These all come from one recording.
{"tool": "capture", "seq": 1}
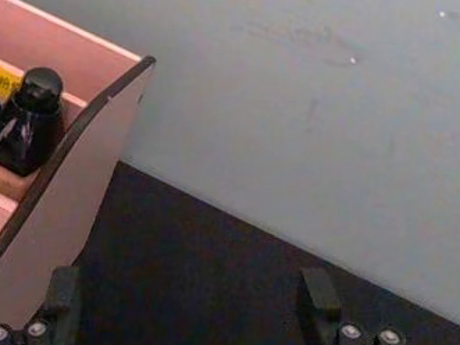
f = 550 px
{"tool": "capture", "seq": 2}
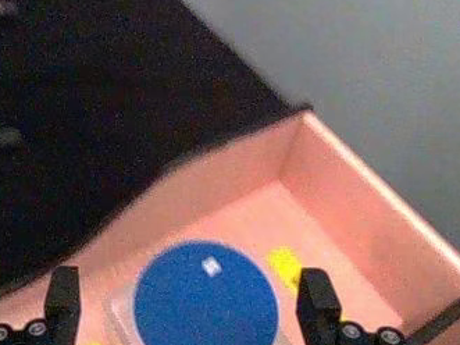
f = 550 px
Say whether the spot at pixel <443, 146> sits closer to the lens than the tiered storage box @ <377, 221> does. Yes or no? no
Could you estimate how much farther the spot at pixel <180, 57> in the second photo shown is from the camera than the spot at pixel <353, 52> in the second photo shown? 9.7 cm
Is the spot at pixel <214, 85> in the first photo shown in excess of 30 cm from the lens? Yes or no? yes
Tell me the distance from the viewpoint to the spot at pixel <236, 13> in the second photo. 49.4 cm
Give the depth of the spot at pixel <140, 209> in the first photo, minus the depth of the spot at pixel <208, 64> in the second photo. -8.7 cm
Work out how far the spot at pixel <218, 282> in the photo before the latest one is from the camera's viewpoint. 38.1 cm
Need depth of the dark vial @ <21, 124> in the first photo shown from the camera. 21.0 cm
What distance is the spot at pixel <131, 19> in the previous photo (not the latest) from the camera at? 40.3 cm
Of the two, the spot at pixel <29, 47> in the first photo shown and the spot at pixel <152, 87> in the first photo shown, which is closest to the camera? the spot at pixel <29, 47> in the first photo shown
